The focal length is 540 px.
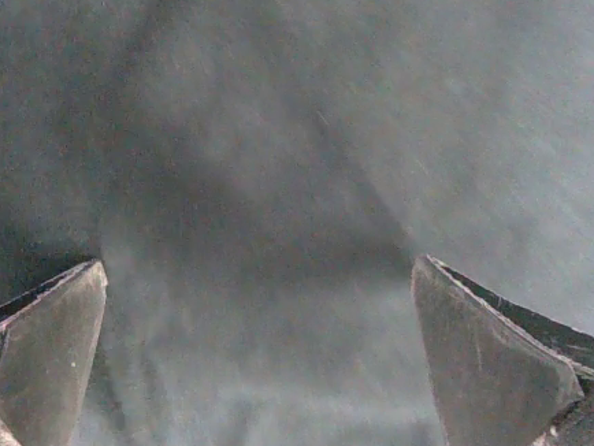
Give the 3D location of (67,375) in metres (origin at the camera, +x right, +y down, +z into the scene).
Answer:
(-0.052, 0.034, 0.118)

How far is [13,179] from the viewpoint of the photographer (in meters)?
0.123

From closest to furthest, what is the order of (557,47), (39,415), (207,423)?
1. (39,415)
2. (557,47)
3. (207,423)

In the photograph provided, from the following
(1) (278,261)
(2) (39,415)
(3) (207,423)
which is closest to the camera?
(2) (39,415)

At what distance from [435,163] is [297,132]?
38mm

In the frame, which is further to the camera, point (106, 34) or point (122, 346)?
point (122, 346)

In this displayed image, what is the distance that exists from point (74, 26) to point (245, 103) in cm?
4.1

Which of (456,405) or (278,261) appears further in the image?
(278,261)

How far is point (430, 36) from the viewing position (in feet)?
0.405

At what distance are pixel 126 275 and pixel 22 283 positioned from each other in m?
0.028

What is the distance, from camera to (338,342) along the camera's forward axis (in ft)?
0.558

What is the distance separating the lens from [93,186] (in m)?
0.129

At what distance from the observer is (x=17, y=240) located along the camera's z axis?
0.132 metres

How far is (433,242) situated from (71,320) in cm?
9.8

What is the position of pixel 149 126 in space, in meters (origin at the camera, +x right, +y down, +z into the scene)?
(-0.035, -0.023, 0.125)

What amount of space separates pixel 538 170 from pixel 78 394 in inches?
5.12

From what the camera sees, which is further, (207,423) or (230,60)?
(207,423)

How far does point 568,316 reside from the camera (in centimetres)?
17.5

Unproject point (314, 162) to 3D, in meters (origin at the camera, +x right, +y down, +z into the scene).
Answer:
(0.004, -0.015, 0.136)

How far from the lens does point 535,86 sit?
0.133 meters

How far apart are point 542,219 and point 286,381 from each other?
9.2 cm

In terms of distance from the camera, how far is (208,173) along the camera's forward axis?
134 millimetres

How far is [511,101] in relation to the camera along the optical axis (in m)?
0.134
